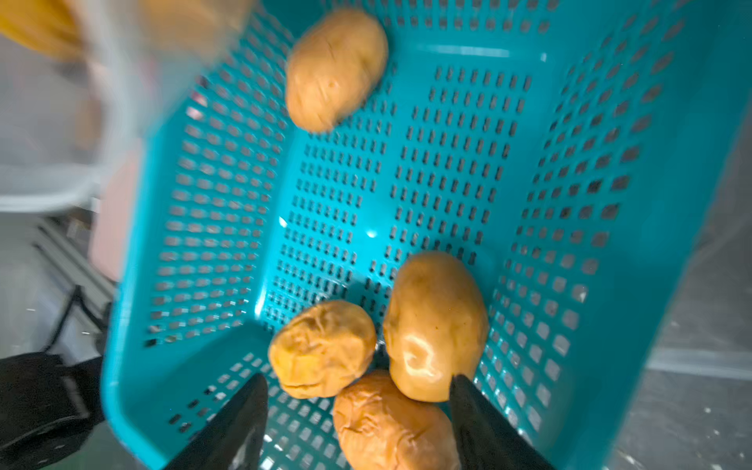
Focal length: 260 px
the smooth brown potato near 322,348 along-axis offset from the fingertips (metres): 0.066
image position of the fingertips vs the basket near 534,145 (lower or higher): lower
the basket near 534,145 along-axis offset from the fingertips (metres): 0.124
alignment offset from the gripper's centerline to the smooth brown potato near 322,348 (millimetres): left: 28 and down: 57
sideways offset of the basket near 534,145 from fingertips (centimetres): right: 11.5
